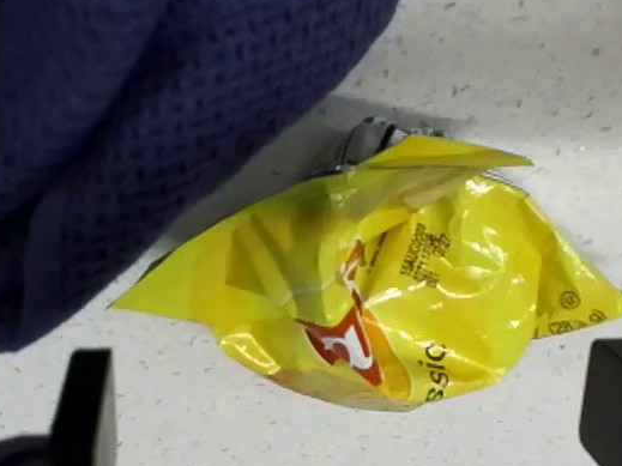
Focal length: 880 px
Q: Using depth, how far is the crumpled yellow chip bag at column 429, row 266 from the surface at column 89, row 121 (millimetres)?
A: 157 millimetres
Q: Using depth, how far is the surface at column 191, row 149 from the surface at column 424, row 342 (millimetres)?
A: 150 millimetres
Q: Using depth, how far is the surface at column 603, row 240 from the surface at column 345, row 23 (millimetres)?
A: 183 millimetres
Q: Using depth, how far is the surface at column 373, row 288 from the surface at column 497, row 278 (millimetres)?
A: 43 millimetres
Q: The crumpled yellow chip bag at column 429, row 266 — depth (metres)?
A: The crumpled yellow chip bag at column 429, row 266 sits about 0.293 metres away.
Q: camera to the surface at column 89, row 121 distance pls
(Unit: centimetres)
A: It's 16.1 centimetres away.
